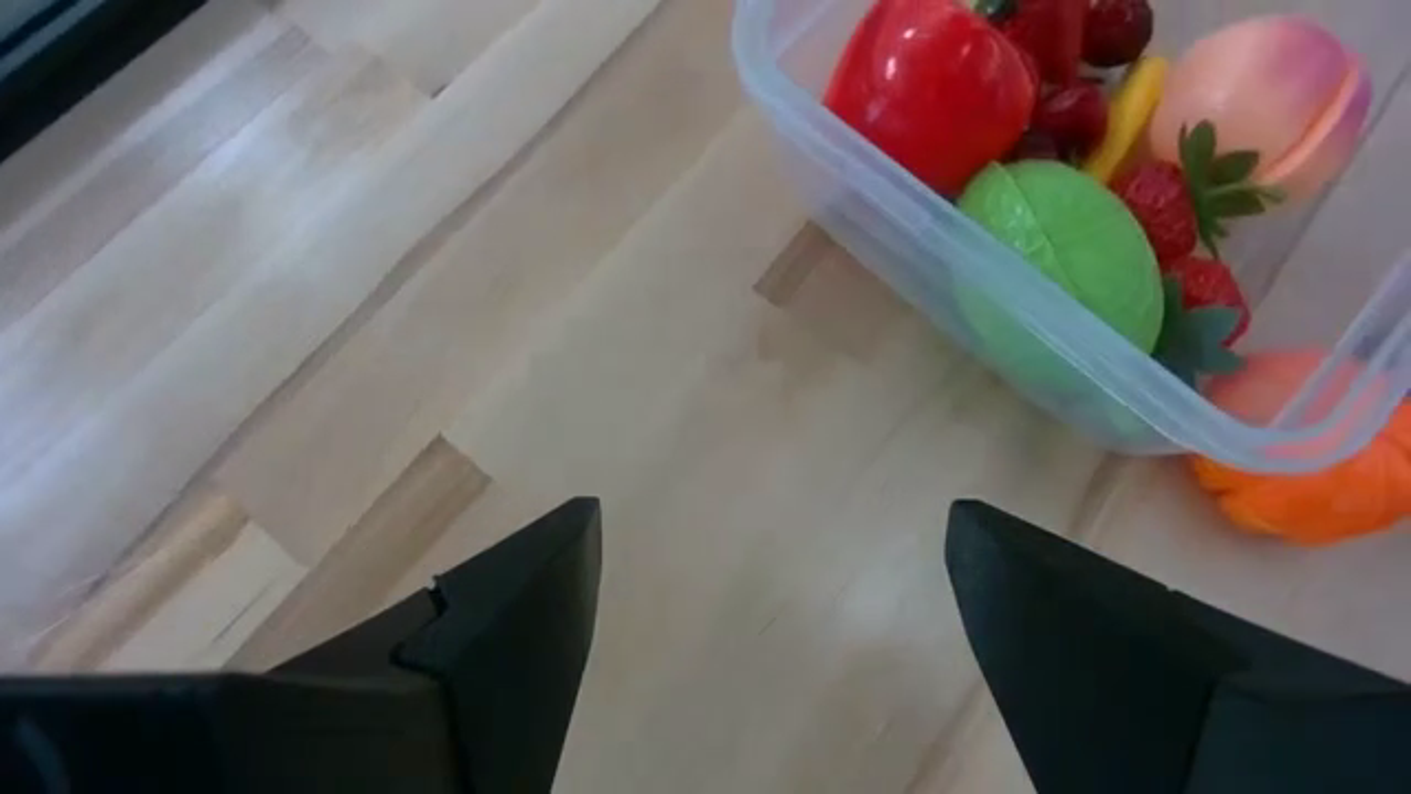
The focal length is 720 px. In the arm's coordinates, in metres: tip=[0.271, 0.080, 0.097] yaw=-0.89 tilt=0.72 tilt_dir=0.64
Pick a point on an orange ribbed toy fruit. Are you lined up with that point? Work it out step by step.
Orange ribbed toy fruit: pixel (1330, 506)
Spot straight below the gripper: (737, 598)
Offset right in the image: about 0.145 m
Offset up in the image: about 0.018 m
Image right, in the arm's axes = (cos(yaw), sin(yaw)) = (cos(-0.89), sin(-0.89)) = (0.629, -0.777)
Image up, in the arm's axes = (-sin(yaw), cos(yaw)) = (0.777, 0.629)
Move = offset right * image right + offset up * image up = 0.145 * (0.629, -0.777) + 0.018 * (0.777, 0.629) = (0.105, -0.101) m
Target = tip + move = (0.271, 0.080) + (0.105, -0.101) = (0.376, -0.021) m
Length of the move = sqrt(0.105^2 + (-0.101)^2) = 0.146 m
Lined up (within 0.02 m)? 0.146 >= 0.02, so no
